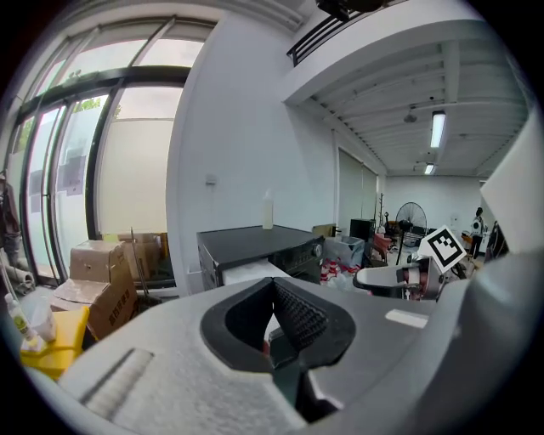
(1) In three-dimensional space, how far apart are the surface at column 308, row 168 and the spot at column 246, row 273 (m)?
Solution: 1.62 m
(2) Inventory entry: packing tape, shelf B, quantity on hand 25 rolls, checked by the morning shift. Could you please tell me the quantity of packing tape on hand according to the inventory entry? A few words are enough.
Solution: 25 rolls
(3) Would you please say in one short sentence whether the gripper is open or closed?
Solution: The gripper's jaws are partly open, with their tips close together.
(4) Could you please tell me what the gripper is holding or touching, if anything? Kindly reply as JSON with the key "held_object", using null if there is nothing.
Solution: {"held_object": null}
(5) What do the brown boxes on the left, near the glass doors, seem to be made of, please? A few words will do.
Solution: Brown cardboard
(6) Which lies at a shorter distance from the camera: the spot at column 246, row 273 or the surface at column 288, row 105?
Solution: the spot at column 246, row 273
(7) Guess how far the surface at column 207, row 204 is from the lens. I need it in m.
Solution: 1.04 m
